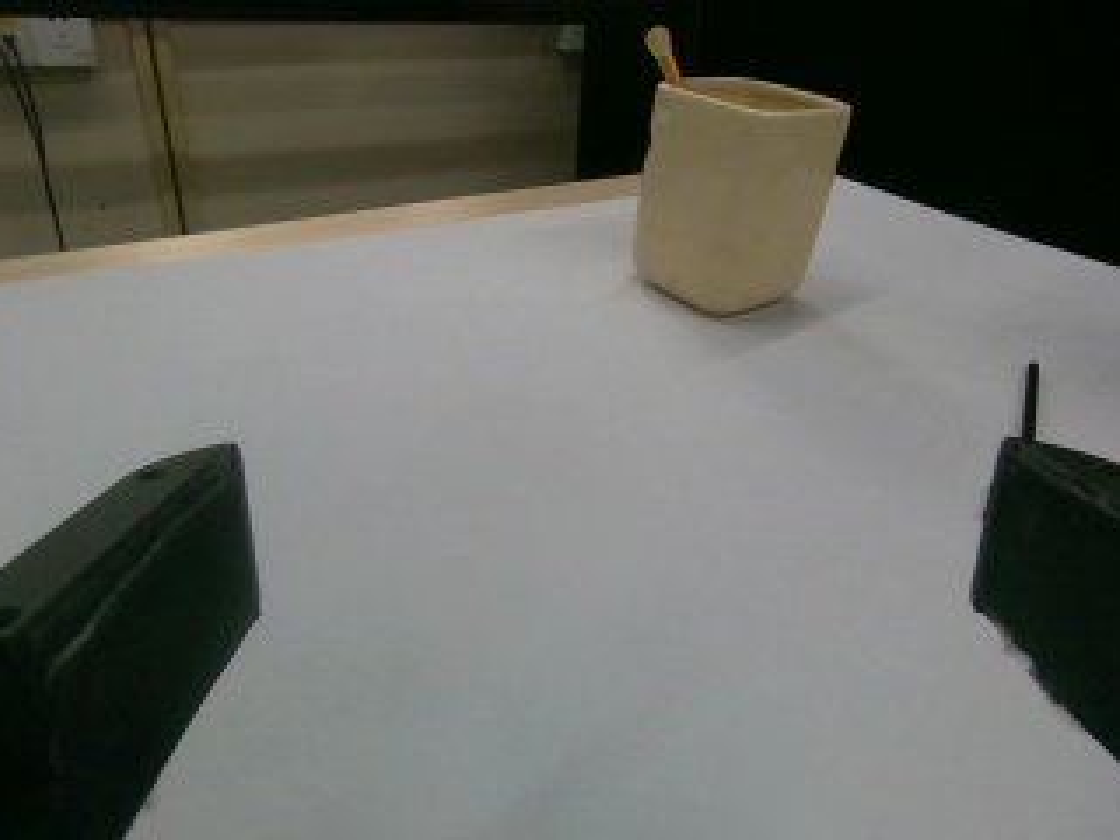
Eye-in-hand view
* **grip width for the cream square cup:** 9.8 cm.
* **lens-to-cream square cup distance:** 36.4 cm.
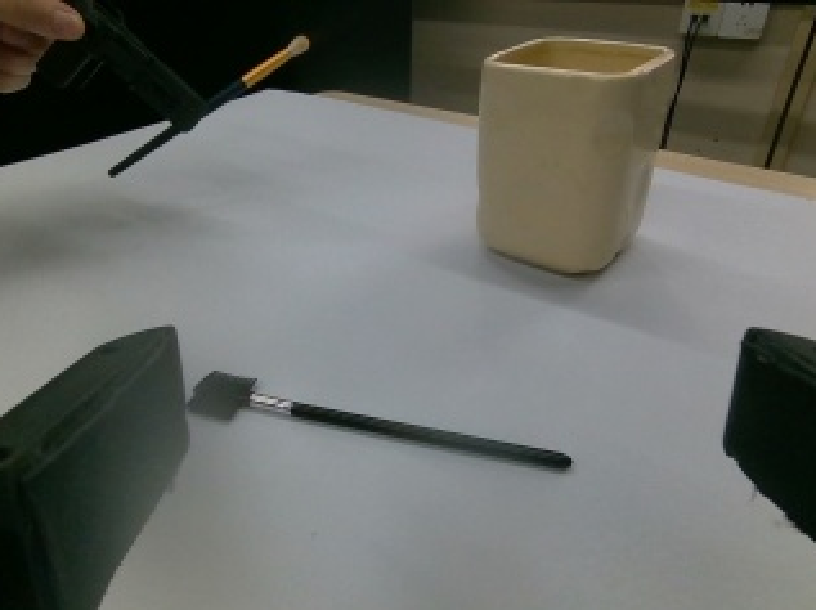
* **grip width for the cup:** 9.4 cm.
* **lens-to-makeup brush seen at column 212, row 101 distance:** 36.4 cm.
